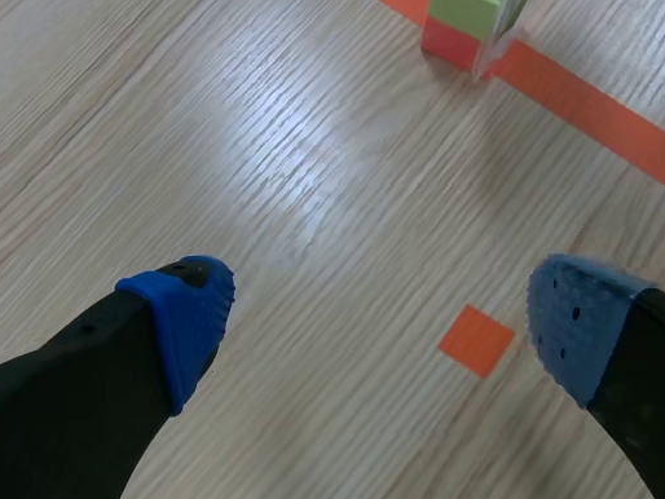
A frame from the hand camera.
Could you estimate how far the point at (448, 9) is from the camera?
180 millimeters
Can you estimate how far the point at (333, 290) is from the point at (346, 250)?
15 millimeters
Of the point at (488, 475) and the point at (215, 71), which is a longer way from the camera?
the point at (215, 71)
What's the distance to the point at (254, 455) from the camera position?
170 millimeters
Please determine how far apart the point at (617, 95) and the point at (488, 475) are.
150 millimeters
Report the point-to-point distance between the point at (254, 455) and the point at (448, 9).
169 millimeters
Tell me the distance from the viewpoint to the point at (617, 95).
195 millimeters
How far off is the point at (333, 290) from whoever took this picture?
183 millimeters
